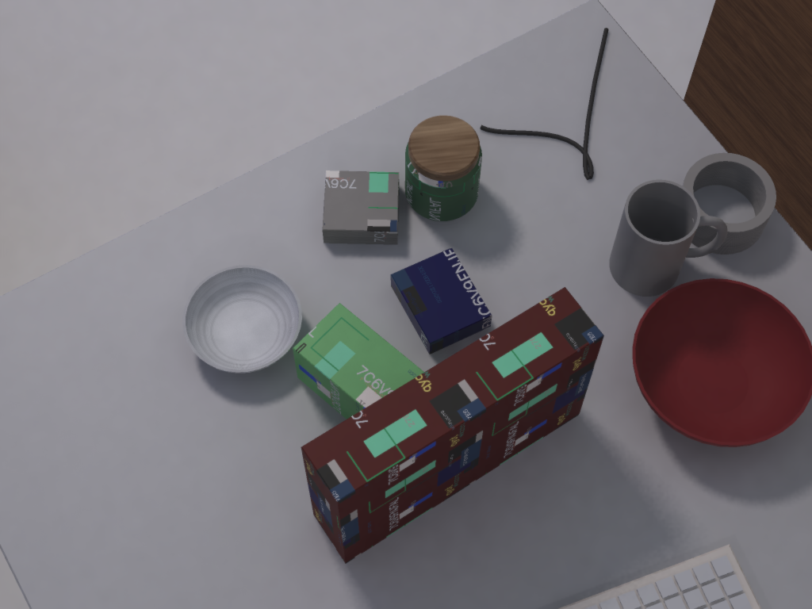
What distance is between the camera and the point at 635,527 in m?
1.290

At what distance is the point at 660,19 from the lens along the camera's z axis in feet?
8.488

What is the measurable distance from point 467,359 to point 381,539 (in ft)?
0.732

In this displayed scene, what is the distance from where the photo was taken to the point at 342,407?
1316mm

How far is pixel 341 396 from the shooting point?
50.87 inches

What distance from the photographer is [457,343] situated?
4.517ft

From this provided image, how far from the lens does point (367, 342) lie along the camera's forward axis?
1.298 meters

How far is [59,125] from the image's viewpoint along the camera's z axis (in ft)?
8.111

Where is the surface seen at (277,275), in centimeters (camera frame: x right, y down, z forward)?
(-13.1, -3.0, 137.3)

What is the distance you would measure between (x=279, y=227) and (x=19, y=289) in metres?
0.278

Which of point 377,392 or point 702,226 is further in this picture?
point 702,226

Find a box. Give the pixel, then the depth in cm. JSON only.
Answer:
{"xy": [441, 300], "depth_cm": 136.8}

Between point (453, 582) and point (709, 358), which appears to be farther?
point (709, 358)

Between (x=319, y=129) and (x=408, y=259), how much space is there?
43.19 inches

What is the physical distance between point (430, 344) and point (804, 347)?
0.368m

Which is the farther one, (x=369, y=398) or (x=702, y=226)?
(x=702, y=226)

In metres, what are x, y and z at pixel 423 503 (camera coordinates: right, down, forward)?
(0.017, 0.188, 1.267)

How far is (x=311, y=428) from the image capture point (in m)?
1.334
